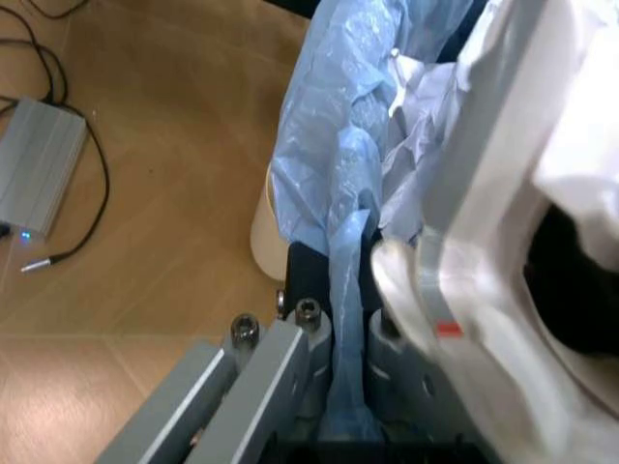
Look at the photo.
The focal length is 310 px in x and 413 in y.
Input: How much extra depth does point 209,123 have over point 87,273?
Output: 10.4 inches
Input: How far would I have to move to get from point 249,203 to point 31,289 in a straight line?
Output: 21.4 inches
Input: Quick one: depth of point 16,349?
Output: 25.6 inches
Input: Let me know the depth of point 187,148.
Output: 37.2 inches
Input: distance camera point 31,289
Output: 27.2 inches
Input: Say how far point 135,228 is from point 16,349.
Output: 11.8 inches
